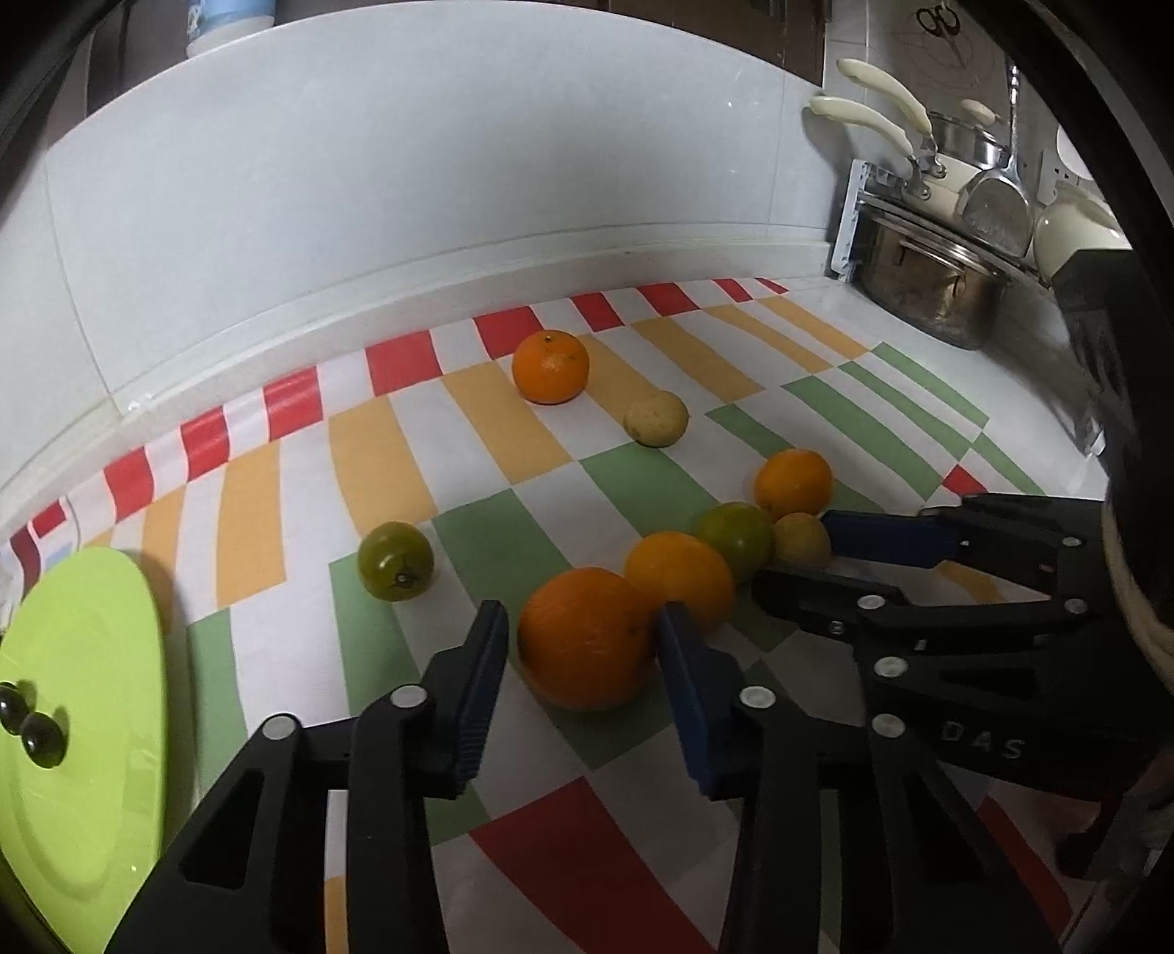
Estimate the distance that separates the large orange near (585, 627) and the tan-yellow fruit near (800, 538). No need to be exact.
Estimated: 3 inches.
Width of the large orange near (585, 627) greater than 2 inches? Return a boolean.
False
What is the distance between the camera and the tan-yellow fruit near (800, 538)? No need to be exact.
Roughly 6 inches.
